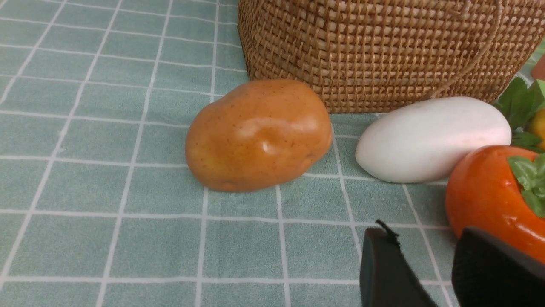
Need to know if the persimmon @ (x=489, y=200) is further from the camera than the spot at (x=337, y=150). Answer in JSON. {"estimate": false}
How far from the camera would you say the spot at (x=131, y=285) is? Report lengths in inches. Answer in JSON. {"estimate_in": 7.8}
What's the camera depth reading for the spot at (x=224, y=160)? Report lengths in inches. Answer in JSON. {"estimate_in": 8.7}
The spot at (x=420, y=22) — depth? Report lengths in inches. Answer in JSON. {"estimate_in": 10.9}
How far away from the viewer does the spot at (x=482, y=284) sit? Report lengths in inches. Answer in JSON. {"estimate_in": 4.1}
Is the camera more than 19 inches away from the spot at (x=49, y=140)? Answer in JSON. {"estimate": false}
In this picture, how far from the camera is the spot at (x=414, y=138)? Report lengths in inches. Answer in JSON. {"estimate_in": 10.3}
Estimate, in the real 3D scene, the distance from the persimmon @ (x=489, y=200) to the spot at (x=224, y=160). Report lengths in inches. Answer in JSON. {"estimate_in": 5.9}
